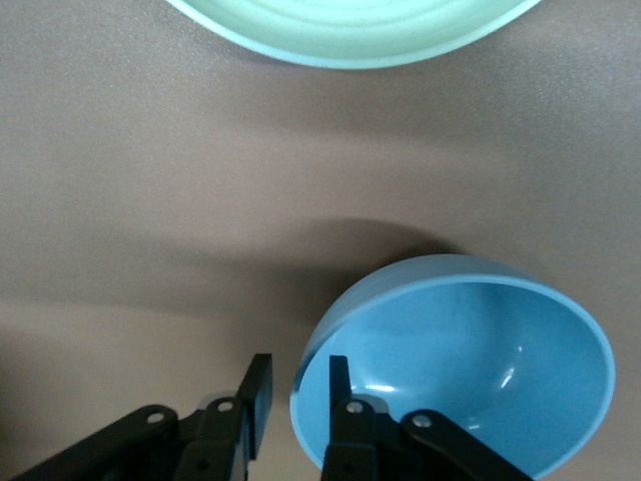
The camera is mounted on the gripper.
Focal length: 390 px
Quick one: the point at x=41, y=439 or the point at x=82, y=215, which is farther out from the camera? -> The point at x=41, y=439
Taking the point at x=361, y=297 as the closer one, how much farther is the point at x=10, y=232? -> 4.2cm
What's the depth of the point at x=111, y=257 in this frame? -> 19.6cm
